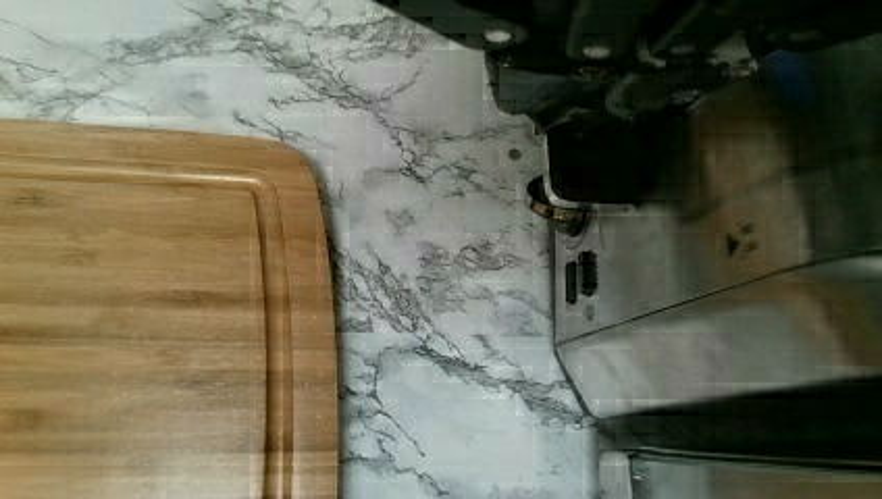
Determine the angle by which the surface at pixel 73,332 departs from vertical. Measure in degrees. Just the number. 90
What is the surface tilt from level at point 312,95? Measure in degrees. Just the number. 0
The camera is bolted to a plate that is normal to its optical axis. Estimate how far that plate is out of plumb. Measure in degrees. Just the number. 72
